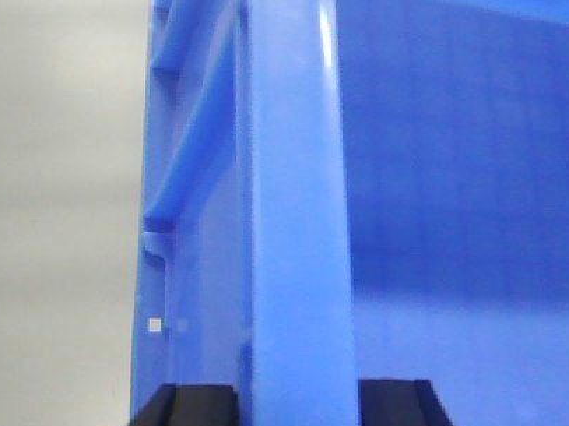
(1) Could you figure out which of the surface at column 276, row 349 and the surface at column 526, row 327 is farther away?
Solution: the surface at column 526, row 327
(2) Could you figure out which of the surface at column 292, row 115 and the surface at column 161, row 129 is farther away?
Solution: the surface at column 161, row 129
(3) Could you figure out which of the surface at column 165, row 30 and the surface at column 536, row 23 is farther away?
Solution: the surface at column 536, row 23
